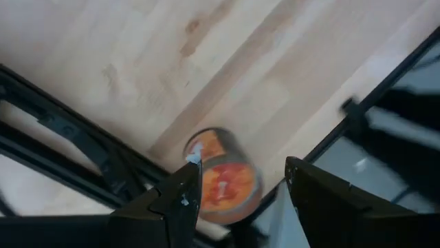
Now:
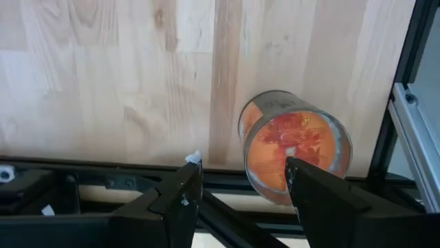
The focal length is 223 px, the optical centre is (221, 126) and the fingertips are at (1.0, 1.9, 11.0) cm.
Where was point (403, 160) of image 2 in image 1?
[268, 219]
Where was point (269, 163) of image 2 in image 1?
[207, 186]
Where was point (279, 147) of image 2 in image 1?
[218, 178]
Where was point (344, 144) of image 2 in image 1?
[255, 195]
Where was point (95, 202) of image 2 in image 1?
[5, 124]
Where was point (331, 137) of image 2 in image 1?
[250, 188]
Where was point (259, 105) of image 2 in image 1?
[221, 140]
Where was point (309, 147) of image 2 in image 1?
[234, 187]
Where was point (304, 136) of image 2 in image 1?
[236, 179]
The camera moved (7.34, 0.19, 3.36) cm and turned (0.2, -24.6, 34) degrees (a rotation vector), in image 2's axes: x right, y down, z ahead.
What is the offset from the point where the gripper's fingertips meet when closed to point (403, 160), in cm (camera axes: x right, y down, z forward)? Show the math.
Same point in image 1: (268, 219)
Lens distortion: small
Without the rotation = (268, 219) rotated by (-0.2, 24.6, -34) degrees = (443, 159)
Shift in x = 443 - 403 = 40 px
Pixels from centre = 443 - 221 = 222 px
Depth = (focal length × move right - pixels from centre × move ahead) / shift = (223 × 7.34 - 222 × 3.36) / 40 = (1636.82 - 745.92) / 40 = 890.9 / 40 = 22.3 cm
Right of the camera ≈ 18.4 cm
Down from the camera ≈ 3.5 cm
From the fingertips = (right, down, depth) - fingertips = (18.4, 3.5, 22.3) - (1.0, 1.9, 11.0) = (17.4, 1.6, 11.3) cm
Between the fingers? no
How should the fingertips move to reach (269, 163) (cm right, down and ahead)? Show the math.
Same point in image 1: (207, 186)
Lens distortion: small
Without the rotation = (207, 186) rotated by (-0.2, 24.6, -34) degrees = (342, 160)
Shift in x = 342 - 269 = 73 px
Pixels from centre = 342 - 221 = 121 px
Depth = (focal length × move right - pixels from centre × move ahead) / shift = (223 × 7.34 - 121 × 3.36) / 73 = (1636.82 - 406.56) / 73 = 1230.26 / 73 = 16.9 cm
Right of the camera = (x - centre x) × depth / focal length = (269 - 221) × 16.9 / 223 = 3.6 cm
Down from the camera = (y - centre y) × depth / focal length = (163 - 126) × 16.9 / 223 = 2.8 cm
From the fingertips = (right, down, depth) - fingertips = (3.6, 2.8, 16.9) - (1.0, 1.9, 11.0) = (2.6, 0.9, 5.9) cm
Between the fingers? no
